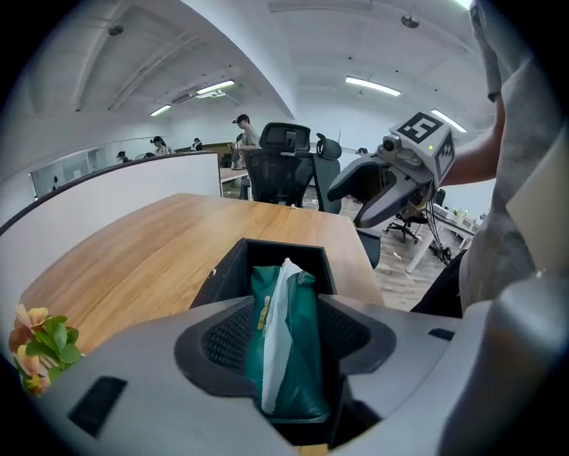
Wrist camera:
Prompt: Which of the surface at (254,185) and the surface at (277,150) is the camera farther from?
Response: The surface at (254,185).

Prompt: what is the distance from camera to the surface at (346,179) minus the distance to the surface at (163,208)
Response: -12.3 in.

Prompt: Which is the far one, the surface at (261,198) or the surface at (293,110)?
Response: The surface at (293,110).

